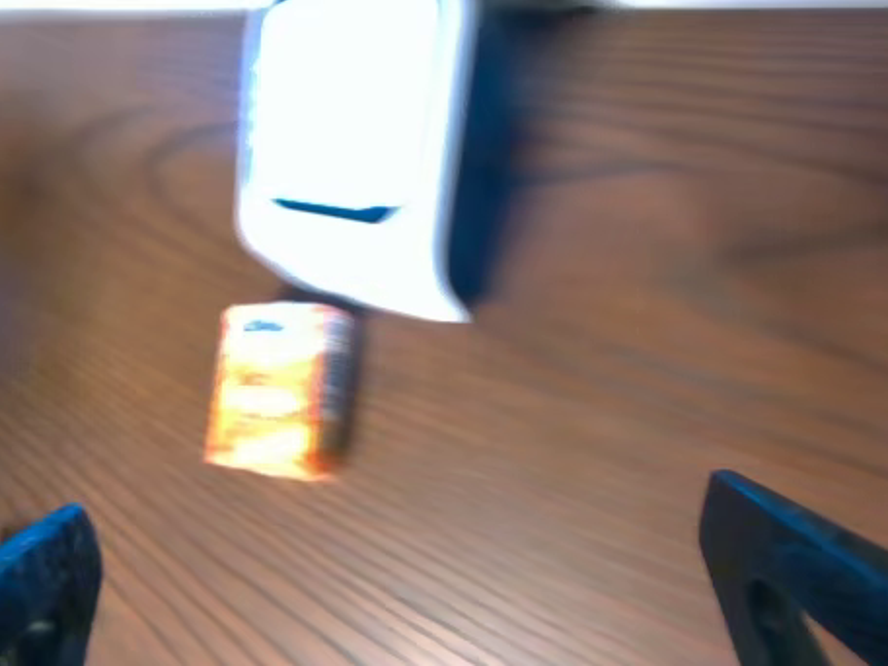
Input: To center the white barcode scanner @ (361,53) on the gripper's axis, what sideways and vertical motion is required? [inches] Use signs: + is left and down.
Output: [0.3, -2.5]
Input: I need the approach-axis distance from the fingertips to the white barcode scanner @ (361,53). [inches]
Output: 6.1
